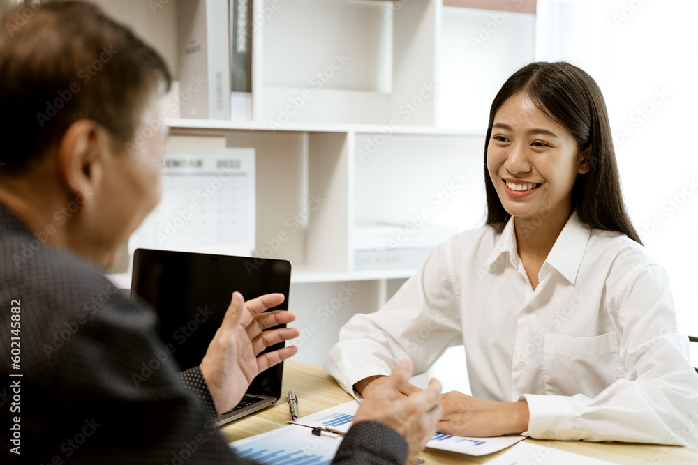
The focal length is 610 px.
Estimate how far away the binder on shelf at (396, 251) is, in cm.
198.2
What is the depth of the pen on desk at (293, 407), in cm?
121.3
